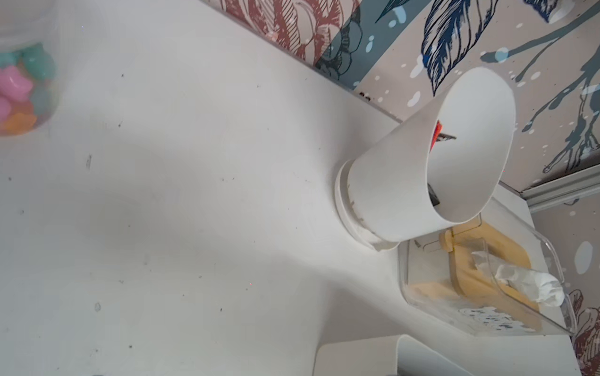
The spot at pixel column 419, row 4 further away than the spot at pixel column 454, row 269? Answer: yes
The spot at pixel column 381, row 358 further away than the spot at pixel column 368, row 85? Answer: no
The spot at pixel column 189, row 280 further away than the spot at pixel column 6, row 252? Answer: yes
Give me the range from the camera to the spot at pixel column 229, row 201. Answer: 31.2 centimetres
Say how far the spot at pixel column 189, row 280 is from the spot at pixel column 454, row 269. Answer: 29.2 centimetres
What's the 3D distance the spot at pixel column 368, row 85 to the spot at pixel column 6, row 252? Answer: 55.0 centimetres
Any idea how far the spot at pixel column 419, row 4 is from the spot at pixel column 381, row 358? Answer: 45.1 centimetres
